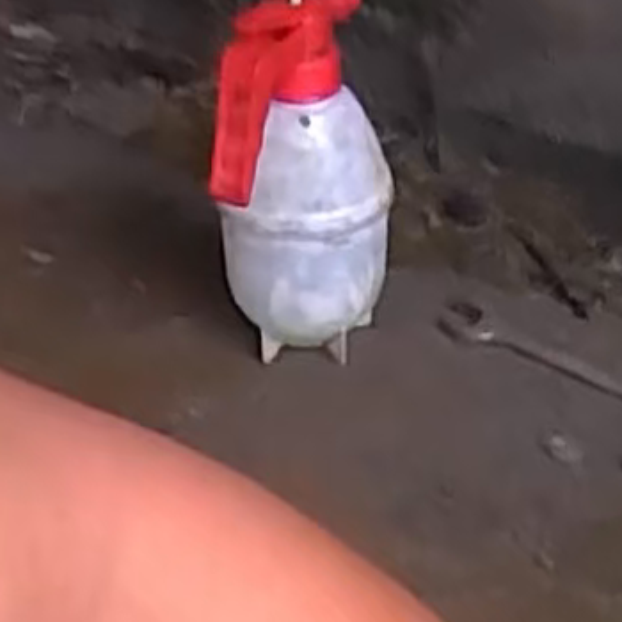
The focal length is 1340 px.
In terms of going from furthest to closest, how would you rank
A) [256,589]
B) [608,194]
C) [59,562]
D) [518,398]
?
1. [608,194]
2. [518,398]
3. [256,589]
4. [59,562]

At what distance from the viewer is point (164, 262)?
3.539 ft

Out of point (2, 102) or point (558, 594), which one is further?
point (2, 102)

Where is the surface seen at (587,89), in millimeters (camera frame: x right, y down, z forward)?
(233, -187, 1123)

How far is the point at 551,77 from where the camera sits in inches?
44.81

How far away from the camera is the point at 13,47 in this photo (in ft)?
4.76

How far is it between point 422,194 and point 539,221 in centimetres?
10.7

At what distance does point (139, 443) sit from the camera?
0.27 m

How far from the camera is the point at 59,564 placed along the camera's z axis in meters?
0.24

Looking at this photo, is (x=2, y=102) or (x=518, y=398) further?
(x=2, y=102)

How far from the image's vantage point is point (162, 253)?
107.5 centimetres

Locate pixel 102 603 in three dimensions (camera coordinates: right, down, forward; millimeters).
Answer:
(-39, 54, 248)

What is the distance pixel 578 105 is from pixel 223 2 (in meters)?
0.42

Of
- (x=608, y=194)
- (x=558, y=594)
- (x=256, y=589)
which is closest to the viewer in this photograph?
(x=256, y=589)

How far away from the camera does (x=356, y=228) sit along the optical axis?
2.828 feet

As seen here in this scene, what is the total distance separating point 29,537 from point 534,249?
3.039ft

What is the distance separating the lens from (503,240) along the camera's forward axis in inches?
44.99

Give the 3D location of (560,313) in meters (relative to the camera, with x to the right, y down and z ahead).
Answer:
(0.180, 0.002, 0.962)

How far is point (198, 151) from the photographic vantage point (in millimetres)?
1271

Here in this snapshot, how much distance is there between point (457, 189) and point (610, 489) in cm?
46.2

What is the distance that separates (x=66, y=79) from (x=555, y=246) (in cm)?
55.9

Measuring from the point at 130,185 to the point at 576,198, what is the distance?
16.04 inches

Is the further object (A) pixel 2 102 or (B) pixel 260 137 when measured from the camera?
(A) pixel 2 102
